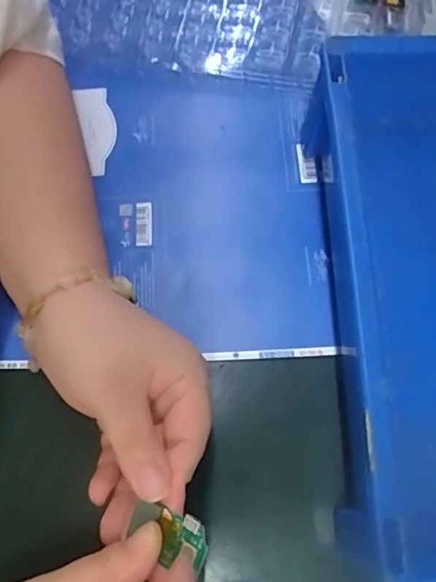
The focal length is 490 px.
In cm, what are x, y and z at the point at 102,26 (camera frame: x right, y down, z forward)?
(-9.2, -20.6, 39.8)

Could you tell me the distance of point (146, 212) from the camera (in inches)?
13.47

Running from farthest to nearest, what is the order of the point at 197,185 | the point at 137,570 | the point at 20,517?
the point at 197,185, the point at 20,517, the point at 137,570

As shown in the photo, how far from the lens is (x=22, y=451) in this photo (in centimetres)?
30.2

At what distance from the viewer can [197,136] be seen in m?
0.370

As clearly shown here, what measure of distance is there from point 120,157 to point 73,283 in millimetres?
148

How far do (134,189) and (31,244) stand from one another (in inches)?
4.51

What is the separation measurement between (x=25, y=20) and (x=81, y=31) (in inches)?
4.85

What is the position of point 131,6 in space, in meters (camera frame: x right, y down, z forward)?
(-0.070, -0.223, 0.403)

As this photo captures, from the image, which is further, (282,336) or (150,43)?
(150,43)

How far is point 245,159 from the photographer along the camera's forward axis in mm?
364

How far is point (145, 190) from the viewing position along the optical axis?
355mm

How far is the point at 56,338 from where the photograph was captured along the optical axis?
0.236 m

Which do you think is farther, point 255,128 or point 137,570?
point 255,128

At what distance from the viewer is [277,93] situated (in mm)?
371

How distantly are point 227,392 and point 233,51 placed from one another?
25.4 cm

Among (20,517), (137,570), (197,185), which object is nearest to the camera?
(137,570)

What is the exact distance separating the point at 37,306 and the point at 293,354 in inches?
6.08

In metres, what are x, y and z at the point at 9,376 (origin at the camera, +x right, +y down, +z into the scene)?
(-0.134, 0.055, 0.301)

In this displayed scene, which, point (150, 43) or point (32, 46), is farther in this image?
point (150, 43)

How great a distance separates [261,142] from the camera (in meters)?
0.367

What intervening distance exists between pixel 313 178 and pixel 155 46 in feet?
0.539

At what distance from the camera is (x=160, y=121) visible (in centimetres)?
37.2
